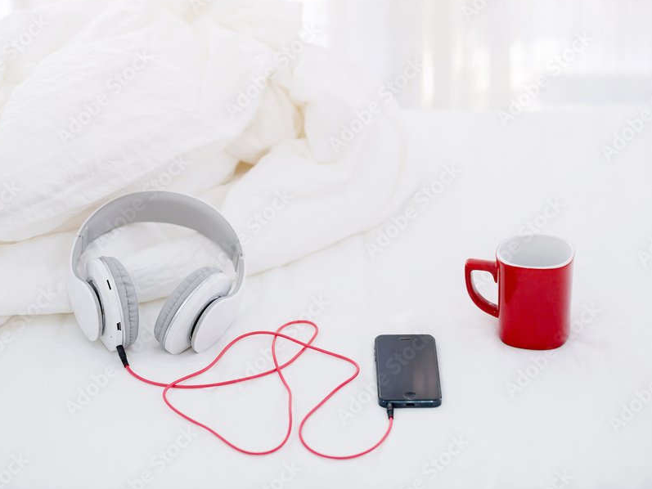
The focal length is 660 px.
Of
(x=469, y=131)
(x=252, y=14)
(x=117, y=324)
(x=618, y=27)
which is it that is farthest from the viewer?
(x=618, y=27)

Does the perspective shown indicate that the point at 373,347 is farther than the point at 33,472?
Yes

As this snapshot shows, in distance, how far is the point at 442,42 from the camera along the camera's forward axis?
2.38m

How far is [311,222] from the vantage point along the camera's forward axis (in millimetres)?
1053

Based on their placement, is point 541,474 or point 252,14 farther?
point 252,14

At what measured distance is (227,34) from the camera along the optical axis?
114 centimetres

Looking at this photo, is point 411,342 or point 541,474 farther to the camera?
point 411,342

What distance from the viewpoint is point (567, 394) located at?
75cm

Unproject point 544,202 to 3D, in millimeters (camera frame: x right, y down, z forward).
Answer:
(391, -76, 1187)

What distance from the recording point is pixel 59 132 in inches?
35.7

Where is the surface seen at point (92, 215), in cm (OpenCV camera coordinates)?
(-31, -4, 89)

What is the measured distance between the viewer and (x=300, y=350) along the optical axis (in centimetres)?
84

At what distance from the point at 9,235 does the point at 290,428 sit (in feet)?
1.56

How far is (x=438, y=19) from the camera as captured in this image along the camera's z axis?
2342mm

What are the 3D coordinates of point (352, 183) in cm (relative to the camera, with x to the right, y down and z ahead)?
(5, -11, 114)

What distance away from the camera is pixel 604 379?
2.51ft

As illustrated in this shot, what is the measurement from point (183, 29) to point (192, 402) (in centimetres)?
70

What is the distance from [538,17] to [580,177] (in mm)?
1289

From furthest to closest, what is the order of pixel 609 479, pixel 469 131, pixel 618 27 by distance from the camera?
pixel 618 27 > pixel 469 131 > pixel 609 479

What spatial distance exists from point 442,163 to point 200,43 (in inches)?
20.7

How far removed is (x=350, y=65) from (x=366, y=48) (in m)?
1.24

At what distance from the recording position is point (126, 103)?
97cm

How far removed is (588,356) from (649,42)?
194cm
